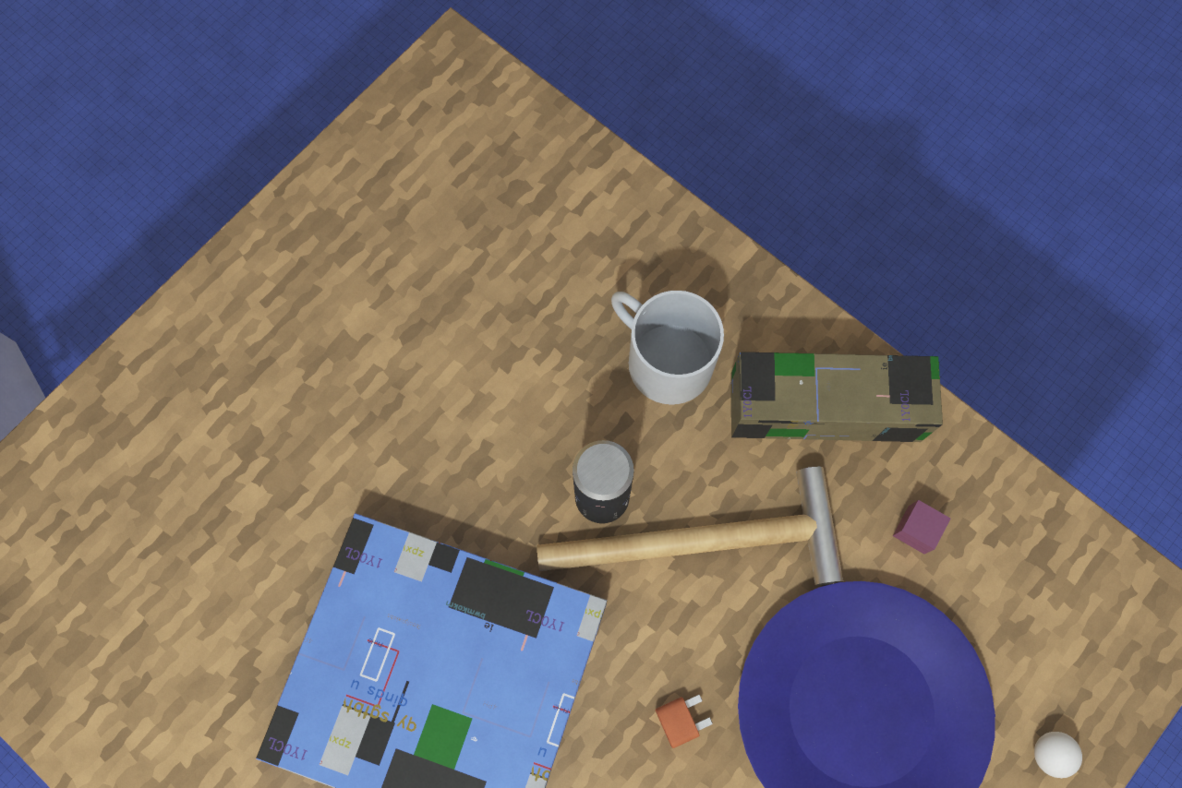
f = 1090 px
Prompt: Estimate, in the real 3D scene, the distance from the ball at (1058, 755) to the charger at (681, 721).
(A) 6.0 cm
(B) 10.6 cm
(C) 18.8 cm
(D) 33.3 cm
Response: D

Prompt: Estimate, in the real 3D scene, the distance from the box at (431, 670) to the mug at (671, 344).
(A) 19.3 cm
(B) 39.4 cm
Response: B

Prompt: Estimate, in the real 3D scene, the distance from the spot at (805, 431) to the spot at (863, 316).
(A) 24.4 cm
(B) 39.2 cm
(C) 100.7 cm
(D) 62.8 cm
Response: C

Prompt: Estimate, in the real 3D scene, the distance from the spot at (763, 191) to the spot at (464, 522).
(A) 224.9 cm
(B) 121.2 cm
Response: B

